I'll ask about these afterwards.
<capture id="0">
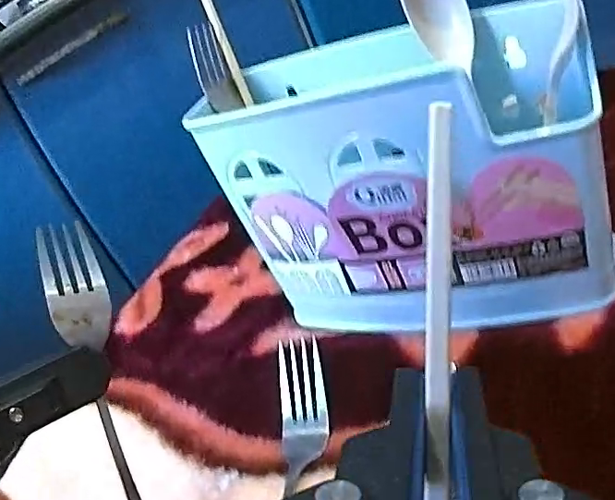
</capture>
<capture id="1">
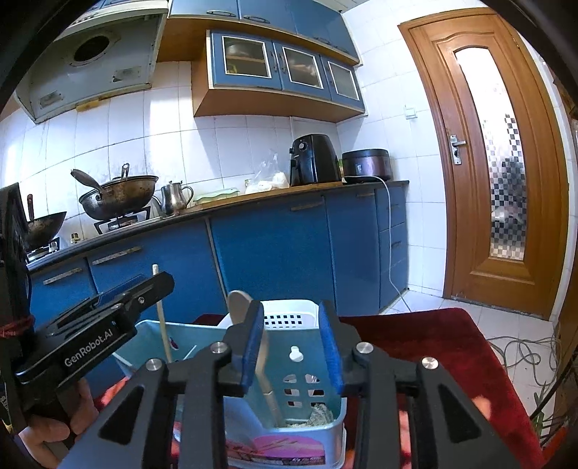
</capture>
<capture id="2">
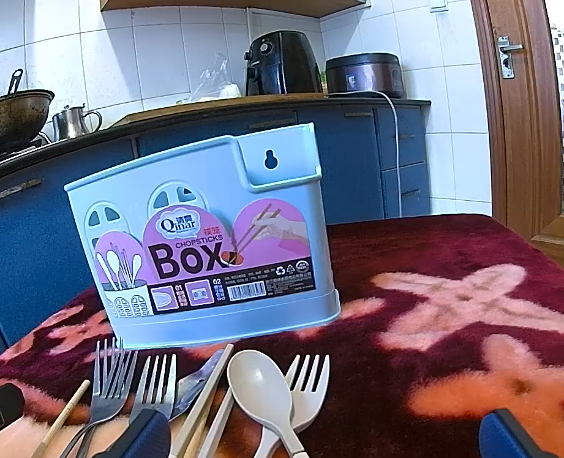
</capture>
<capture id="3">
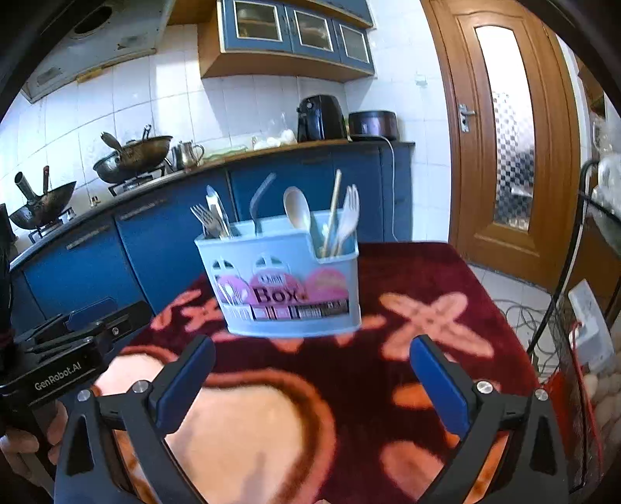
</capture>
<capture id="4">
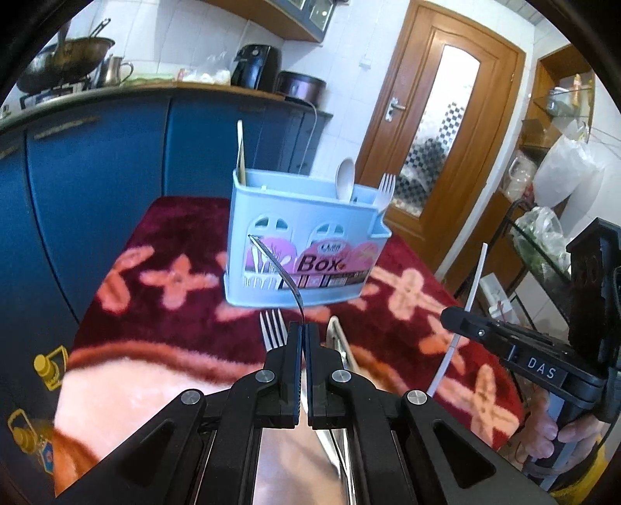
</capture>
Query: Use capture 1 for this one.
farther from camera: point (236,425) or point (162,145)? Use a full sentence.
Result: Depth comparison of point (236,425) and point (162,145): the farther is point (162,145).
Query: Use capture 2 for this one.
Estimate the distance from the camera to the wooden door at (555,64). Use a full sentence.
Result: In camera coordinates, the wooden door at (555,64) has a depth of 41 in.
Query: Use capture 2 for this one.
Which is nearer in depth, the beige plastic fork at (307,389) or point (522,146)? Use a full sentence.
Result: Of the beige plastic fork at (307,389) and point (522,146), the one in front from the camera's view is the beige plastic fork at (307,389).
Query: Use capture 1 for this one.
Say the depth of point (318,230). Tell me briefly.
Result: The image puts point (318,230) at a depth of 33 in.
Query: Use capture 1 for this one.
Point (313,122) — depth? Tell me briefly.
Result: The scene depth at point (313,122) is 55 in.
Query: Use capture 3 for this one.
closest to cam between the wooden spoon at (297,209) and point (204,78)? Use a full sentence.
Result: Of point (204,78) and the wooden spoon at (297,209), the one nearer the lens is the wooden spoon at (297,209).
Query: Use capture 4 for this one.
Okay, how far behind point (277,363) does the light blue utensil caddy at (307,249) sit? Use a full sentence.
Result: The difference in camera distance, the light blue utensil caddy at (307,249) minus point (277,363), is 6 in.
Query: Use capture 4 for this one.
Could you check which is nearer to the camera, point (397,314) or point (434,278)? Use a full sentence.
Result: For point (397,314) versus point (434,278), closer to the camera is point (397,314).
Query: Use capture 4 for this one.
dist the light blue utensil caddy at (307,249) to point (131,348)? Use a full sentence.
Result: distance from the light blue utensil caddy at (307,249) to point (131,348) is roughly 8 in
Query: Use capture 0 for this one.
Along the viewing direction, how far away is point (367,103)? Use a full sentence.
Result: The estimated depth of point (367,103) from the camera is 9 in.
